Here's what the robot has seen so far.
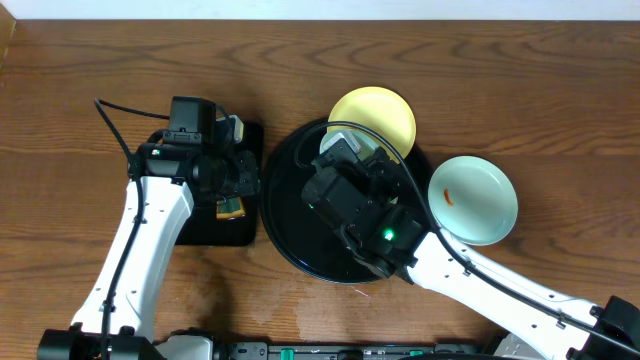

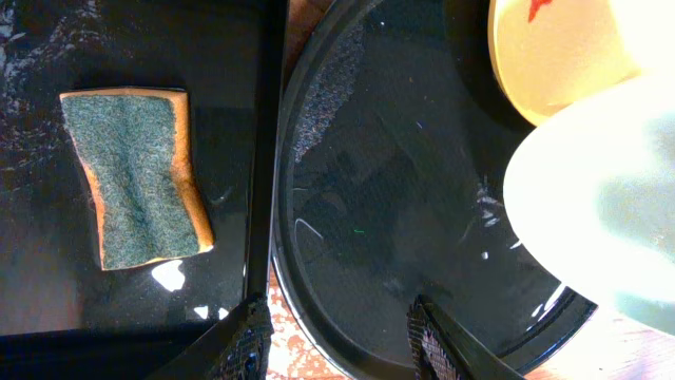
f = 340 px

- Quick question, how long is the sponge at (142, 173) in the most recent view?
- I'd guess 0.090m.
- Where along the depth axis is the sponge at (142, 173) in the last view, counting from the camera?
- Estimated at 0.174m.
